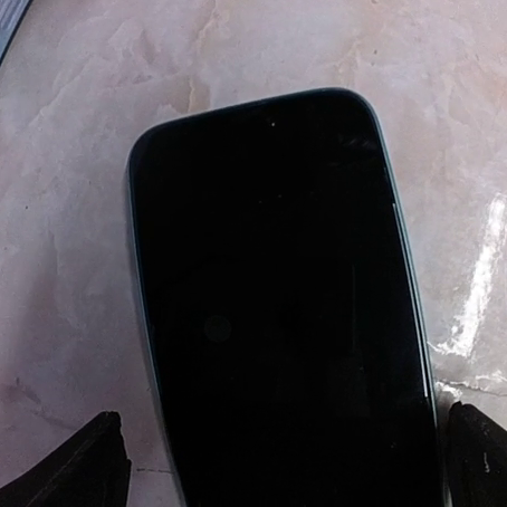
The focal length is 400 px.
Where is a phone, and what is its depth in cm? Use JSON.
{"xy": [280, 294], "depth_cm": 10.4}
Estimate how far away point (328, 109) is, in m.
0.111
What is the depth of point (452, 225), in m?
0.105
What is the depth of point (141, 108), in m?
0.119
